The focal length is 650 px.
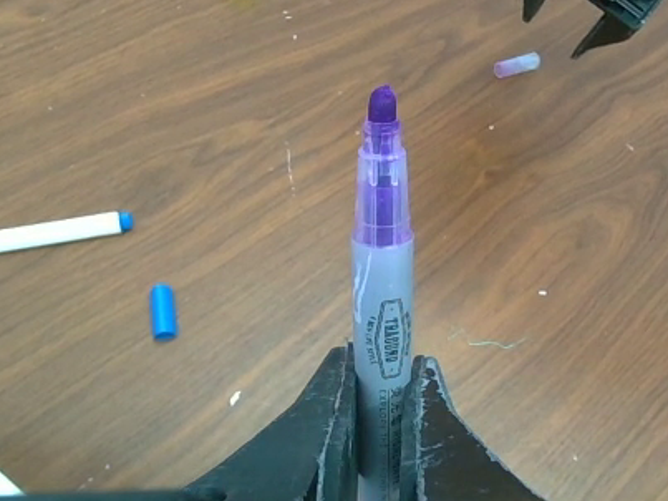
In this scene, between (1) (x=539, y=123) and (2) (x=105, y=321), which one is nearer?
(2) (x=105, y=321)

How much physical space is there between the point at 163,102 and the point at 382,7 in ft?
0.645

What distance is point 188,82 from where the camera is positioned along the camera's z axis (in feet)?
1.561

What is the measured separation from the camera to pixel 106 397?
372 mm

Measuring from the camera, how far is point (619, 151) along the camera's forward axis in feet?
1.629

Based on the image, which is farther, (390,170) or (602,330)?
(602,330)

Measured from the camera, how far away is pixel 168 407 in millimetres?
373

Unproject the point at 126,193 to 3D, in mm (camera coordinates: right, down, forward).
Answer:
(-130, -36, 431)

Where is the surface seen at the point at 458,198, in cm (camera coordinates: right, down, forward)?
(9.0, -3.7, 45.8)

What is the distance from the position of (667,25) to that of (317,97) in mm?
353

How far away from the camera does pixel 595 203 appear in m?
0.471

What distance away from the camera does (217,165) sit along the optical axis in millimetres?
448

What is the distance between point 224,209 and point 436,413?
1.134ft

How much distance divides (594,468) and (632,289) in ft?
0.441

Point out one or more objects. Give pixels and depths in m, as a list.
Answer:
- blue cap (163, 311): 0.389 m
- white blue-tipped pen (27, 236): 0.404 m

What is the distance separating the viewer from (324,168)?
0.457 meters

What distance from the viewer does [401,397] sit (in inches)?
4.82
